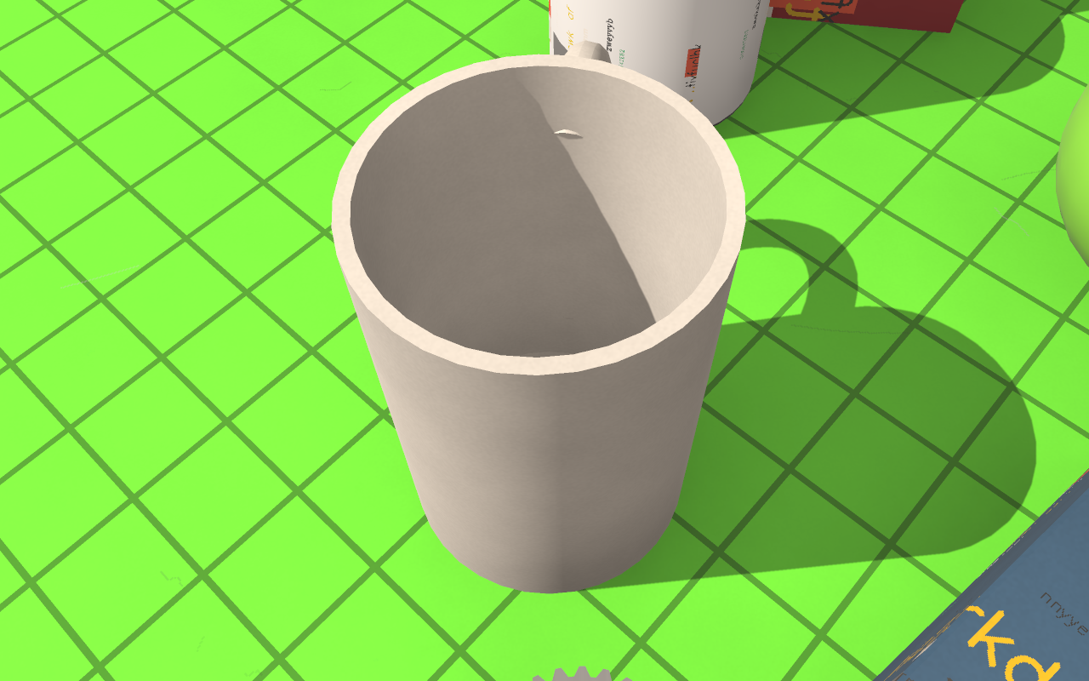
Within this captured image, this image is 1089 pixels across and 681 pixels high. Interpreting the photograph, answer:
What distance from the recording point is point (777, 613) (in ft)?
0.73

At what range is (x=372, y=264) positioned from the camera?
0.17 m

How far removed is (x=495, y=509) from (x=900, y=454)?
115 mm

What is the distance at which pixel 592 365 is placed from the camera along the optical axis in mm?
139

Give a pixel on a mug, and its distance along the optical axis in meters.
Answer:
(541, 266), 0.223 meters

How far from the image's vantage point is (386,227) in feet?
0.59

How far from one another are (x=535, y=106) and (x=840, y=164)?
146 mm

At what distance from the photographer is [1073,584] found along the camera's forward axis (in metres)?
0.13

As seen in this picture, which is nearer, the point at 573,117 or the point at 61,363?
the point at 573,117

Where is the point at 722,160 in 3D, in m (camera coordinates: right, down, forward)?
(0.030, -0.030, 0.159)

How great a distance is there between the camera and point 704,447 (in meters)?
0.24

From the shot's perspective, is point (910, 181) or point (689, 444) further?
point (910, 181)

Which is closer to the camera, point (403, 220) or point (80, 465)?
point (403, 220)

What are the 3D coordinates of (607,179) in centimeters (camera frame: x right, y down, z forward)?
(1.3, -3.2, 19.3)

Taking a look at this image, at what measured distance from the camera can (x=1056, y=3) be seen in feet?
1.08

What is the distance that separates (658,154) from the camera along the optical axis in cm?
17.8

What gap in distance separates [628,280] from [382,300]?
8.4cm

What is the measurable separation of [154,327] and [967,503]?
0.22 m
